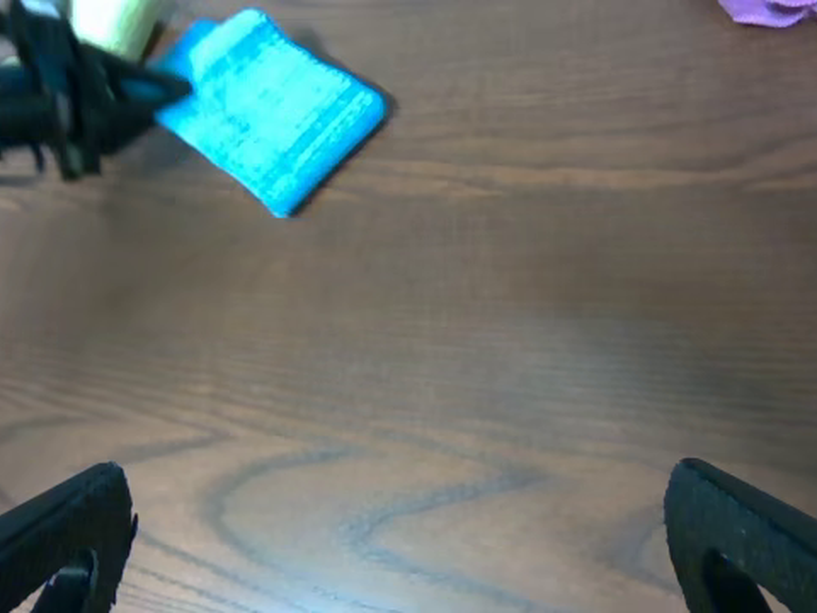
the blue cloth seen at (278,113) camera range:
0.41 m
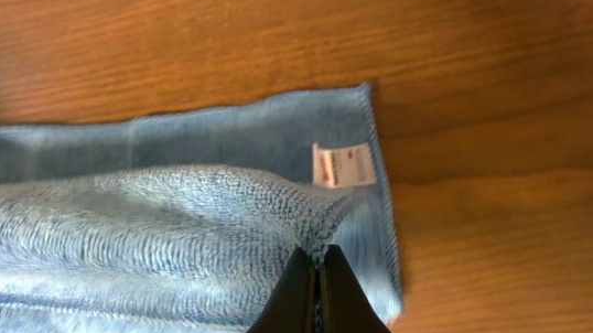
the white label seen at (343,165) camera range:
0.19 m
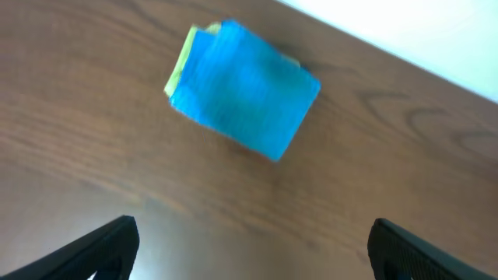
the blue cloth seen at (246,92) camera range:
0.30 m
